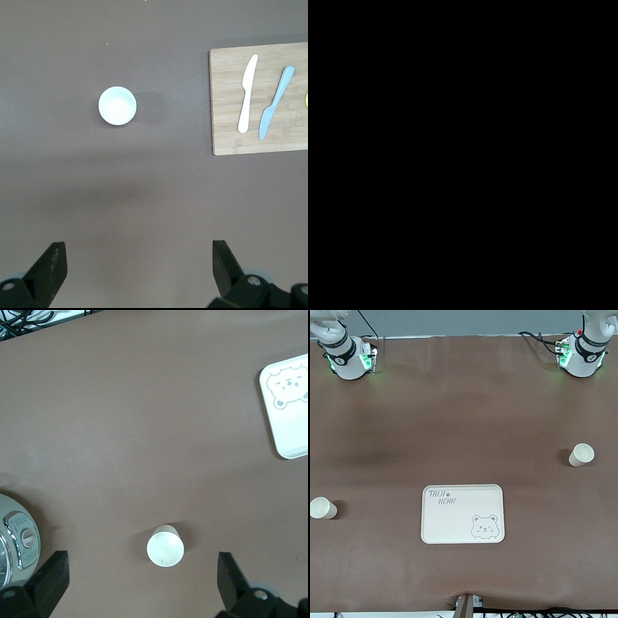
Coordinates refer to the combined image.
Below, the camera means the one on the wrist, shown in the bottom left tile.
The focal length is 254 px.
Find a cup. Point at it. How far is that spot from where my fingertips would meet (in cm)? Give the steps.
Where the fingertips would meet: pixel (143, 565), depth ≈ 16.4 cm
Cup: pixel (165, 546), depth ≈ 53.1 cm
Ahead = object depth - fingertip depth = 53.1 - 16.4 = 36.7 cm
Right of the fingertips ≈ 2.4 cm
Down from the fingertips ≈ 9.8 cm
Total distance = √(ahead² + right² + down²) = √(36.7² + 2.4² + 9.8²) = 38.1 cm
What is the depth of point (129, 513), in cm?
60.9
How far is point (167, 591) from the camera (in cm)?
62.4
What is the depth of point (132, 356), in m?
0.579
